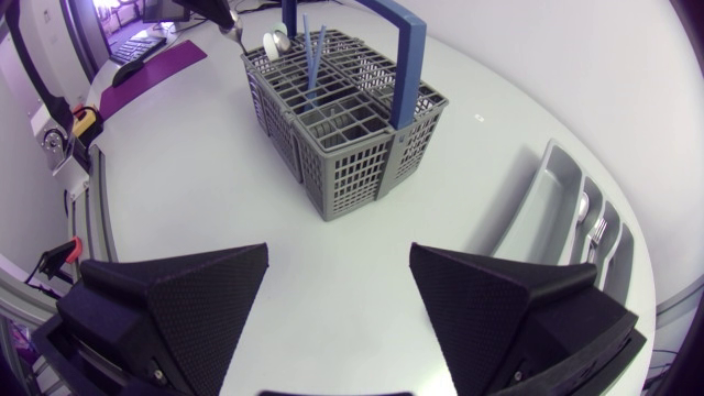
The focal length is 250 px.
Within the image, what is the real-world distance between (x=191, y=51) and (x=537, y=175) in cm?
84.6

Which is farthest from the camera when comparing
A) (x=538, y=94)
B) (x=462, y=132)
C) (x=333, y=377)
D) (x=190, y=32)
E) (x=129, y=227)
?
(x=190, y=32)

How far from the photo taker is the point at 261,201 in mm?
292

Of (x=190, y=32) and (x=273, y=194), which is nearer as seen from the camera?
(x=273, y=194)

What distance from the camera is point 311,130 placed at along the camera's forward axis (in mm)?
197

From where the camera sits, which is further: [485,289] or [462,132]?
[462,132]

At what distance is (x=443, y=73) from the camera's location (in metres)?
0.495

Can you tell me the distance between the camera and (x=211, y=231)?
0.265m

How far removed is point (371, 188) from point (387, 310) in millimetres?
129

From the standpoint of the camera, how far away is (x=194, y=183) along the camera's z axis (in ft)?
0.992

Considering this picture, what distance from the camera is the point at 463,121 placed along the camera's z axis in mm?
398

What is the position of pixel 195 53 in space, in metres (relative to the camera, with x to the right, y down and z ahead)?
(-0.409, -0.370, 0.540)

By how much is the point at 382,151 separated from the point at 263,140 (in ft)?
0.669

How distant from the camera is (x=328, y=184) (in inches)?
8.49

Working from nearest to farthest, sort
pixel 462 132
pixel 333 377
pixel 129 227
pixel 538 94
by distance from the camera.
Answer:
1. pixel 333 377
2. pixel 129 227
3. pixel 462 132
4. pixel 538 94

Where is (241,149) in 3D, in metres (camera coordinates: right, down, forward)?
(-0.145, -0.053, 0.339)

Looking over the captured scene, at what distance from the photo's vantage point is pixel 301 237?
0.882 ft

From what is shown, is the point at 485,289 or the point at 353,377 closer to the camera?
the point at 485,289

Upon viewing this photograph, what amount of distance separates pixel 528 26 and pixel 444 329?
0.690 m

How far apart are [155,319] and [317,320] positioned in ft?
0.686

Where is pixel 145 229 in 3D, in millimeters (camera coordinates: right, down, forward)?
(-265, 59, 258)

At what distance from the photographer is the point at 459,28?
55.0 centimetres

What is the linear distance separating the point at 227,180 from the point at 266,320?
184 mm
